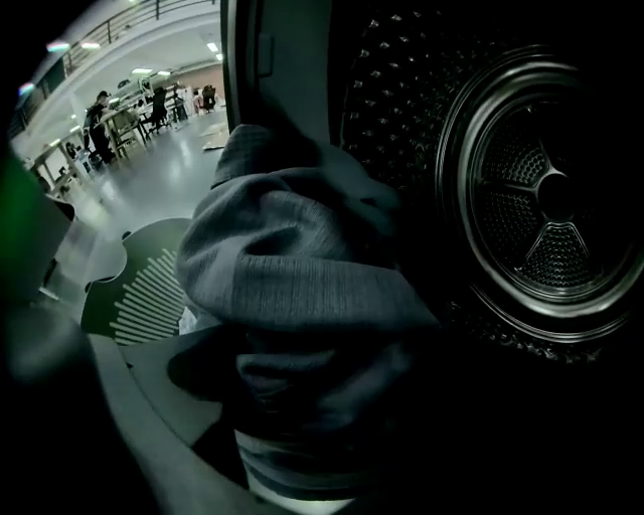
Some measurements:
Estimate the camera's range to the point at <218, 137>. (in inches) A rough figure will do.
44 in
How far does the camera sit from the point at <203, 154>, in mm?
904 mm
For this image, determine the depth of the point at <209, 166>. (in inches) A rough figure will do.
31 in
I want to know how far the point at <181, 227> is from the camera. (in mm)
196 mm
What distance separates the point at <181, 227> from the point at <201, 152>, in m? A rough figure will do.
1.34 m
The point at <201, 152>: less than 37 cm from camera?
no
